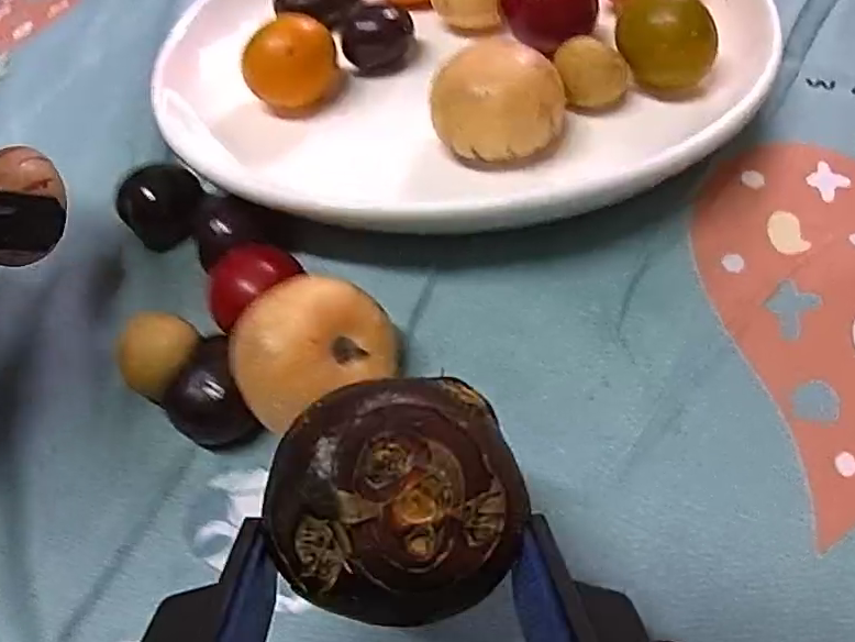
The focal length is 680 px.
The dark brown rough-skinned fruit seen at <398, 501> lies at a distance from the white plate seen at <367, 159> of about 160 millimetres.
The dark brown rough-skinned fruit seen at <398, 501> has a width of 44 millimetres.
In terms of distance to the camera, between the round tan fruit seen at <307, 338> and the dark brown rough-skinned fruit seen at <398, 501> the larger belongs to the round tan fruit.
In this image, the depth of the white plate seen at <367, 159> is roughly 234 millimetres.
